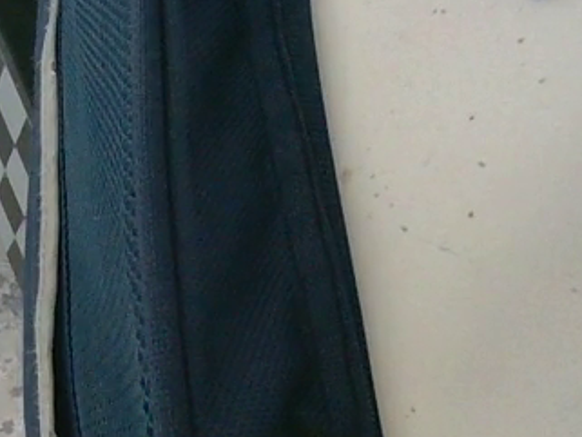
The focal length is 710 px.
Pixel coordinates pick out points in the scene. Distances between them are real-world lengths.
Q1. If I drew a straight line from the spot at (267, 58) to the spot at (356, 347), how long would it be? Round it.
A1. approx. 4 cm

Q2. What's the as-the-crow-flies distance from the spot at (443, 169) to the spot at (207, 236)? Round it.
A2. approx. 3 cm

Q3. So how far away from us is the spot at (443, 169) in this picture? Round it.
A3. approx. 8 cm

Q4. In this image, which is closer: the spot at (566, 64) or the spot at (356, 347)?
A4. the spot at (566, 64)

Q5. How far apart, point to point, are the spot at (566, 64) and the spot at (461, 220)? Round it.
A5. approx. 2 cm

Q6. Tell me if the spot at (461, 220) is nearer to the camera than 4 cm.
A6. no

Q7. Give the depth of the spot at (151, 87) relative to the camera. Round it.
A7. approx. 9 cm

